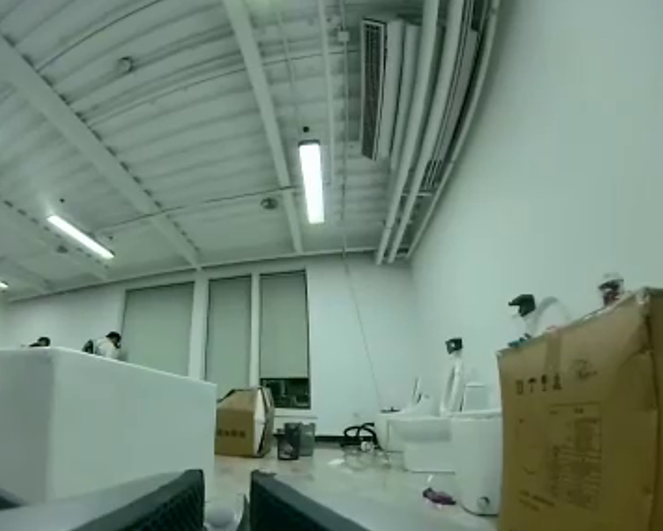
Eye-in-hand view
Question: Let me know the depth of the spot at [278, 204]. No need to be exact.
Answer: Around 360 centimeters

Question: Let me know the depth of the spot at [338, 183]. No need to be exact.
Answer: Around 360 centimeters

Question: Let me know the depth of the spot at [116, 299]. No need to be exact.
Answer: Around 401 centimeters

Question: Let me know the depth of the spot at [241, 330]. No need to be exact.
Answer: Around 427 centimeters

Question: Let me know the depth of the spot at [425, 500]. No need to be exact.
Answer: Around 123 centimeters

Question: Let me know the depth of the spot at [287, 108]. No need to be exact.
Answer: Around 261 centimeters

